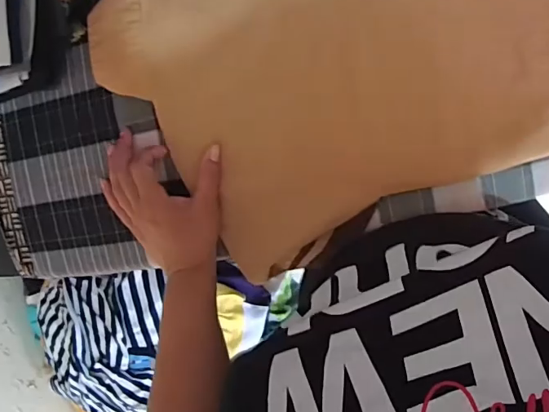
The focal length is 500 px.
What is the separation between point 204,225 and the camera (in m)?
0.48

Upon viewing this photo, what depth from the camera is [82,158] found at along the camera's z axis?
51.8 cm

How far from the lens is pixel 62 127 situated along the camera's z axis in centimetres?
51.8

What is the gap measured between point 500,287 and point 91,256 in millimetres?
438

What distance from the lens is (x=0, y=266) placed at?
57.4 centimetres

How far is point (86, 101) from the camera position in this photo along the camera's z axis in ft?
1.64

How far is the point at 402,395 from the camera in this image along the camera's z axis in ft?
0.79

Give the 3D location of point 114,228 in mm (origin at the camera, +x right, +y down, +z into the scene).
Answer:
(-175, 28, 529)

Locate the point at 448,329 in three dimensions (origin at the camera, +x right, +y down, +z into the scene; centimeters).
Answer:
(9.2, 7.0, 26.0)

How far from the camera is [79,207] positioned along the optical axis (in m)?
0.53

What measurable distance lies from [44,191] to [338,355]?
0.40 metres

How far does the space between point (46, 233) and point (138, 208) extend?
167 millimetres

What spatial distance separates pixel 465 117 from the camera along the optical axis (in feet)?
1.42

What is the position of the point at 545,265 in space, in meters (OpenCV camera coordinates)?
(0.152, 0.039, 0.256)

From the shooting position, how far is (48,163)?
0.53 metres
